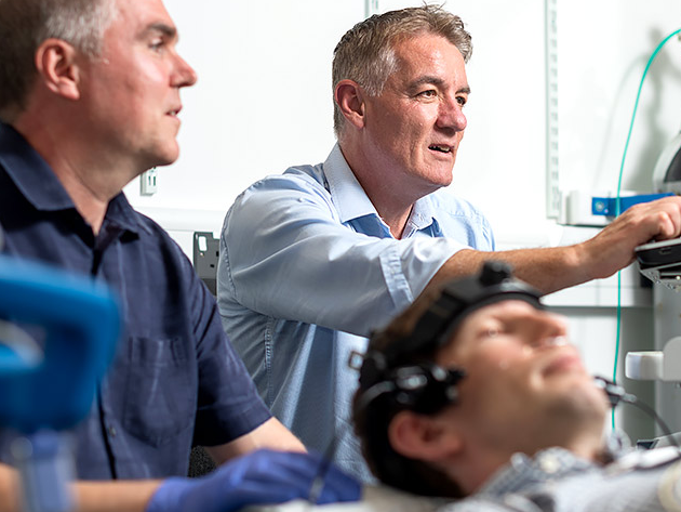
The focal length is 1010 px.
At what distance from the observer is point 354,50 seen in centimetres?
220

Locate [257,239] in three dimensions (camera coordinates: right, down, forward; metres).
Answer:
(-0.15, -0.03, 1.84)

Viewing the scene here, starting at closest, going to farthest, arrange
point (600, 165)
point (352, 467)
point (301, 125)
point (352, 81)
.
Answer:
1. point (352, 467)
2. point (352, 81)
3. point (301, 125)
4. point (600, 165)

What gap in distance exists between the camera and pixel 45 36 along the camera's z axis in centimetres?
140

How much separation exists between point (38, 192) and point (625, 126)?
232 cm

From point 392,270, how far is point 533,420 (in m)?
0.66

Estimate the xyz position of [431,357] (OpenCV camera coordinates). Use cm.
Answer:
(10, 11, 106)

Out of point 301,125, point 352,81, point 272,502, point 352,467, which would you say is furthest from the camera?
point 301,125

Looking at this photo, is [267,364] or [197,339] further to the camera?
[267,364]

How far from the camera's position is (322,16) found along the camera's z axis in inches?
107

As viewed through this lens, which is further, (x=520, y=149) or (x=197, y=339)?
(x=520, y=149)

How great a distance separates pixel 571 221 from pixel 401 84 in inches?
45.6

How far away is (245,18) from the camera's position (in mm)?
2580

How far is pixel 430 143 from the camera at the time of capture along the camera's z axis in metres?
2.10

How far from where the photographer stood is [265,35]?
261cm

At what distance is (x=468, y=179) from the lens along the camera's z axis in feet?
9.72

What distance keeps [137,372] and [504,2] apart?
2063 millimetres

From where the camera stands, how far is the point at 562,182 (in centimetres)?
311

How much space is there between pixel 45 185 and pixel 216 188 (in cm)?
118

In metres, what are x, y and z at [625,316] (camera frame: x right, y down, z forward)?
(0.91, 0.19, 3.20)

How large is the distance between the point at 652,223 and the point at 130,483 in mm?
895

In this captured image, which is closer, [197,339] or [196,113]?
[197,339]

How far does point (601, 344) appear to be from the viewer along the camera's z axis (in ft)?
10.3
